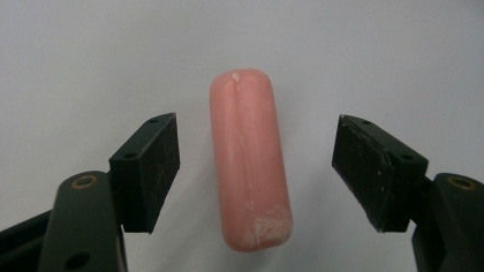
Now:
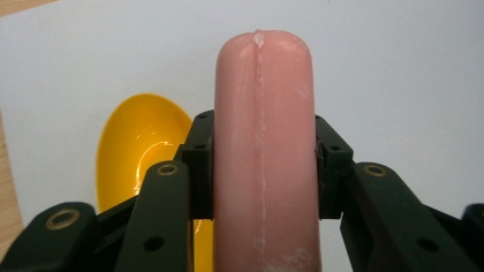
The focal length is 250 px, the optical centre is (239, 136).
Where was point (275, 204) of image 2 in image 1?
moved
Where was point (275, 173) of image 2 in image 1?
moved
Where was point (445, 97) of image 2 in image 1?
[239, 12]
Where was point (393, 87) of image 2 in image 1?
[164, 21]
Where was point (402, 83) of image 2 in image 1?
[177, 11]
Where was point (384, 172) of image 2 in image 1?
on the gripper
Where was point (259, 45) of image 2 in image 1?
moved
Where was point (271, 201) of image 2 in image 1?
moved
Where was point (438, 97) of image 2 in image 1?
[230, 16]
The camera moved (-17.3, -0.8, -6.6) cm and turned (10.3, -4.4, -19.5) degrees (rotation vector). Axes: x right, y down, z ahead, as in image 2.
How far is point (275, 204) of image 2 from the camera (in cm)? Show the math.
Same point in image 1: it moved, so can't triangulate
Depth ≈ 7.4 cm
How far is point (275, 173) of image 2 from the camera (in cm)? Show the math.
Same point in image 1: it moved, so can't triangulate
Depth ≈ 7.5 cm
